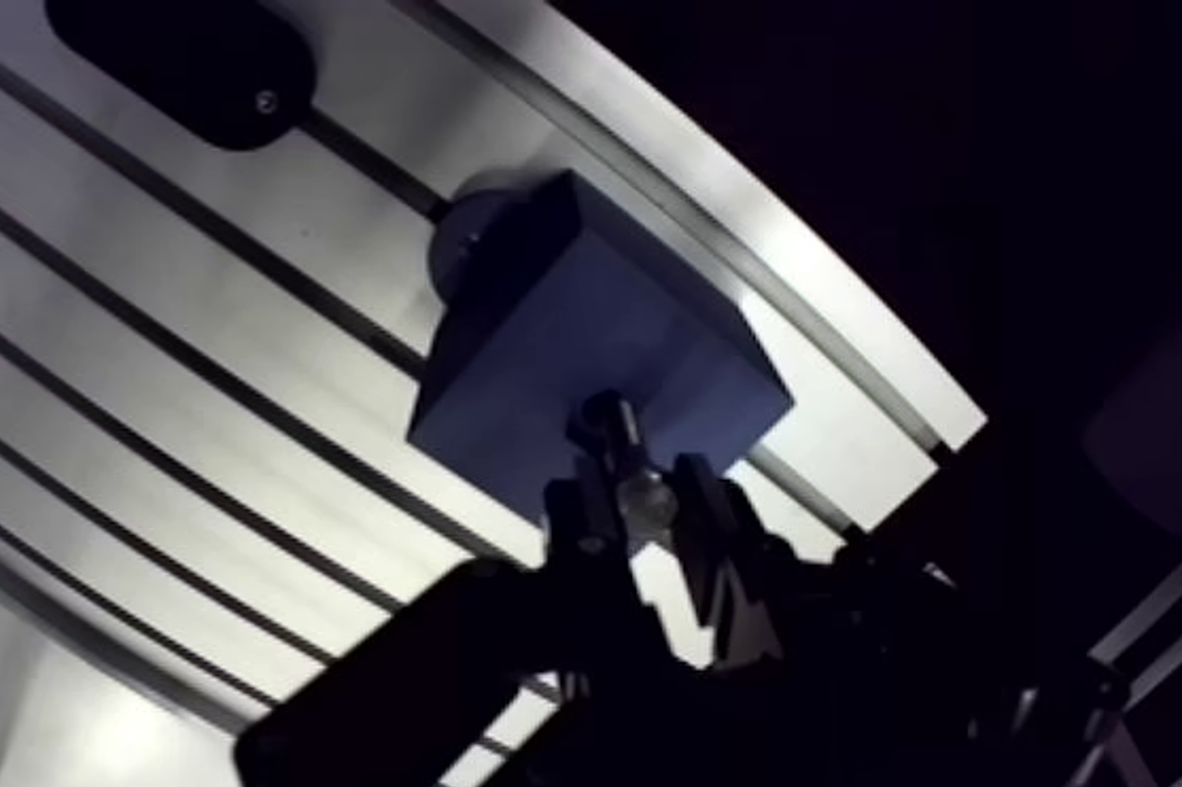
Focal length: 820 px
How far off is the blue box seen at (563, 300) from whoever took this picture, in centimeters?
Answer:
19.4 cm
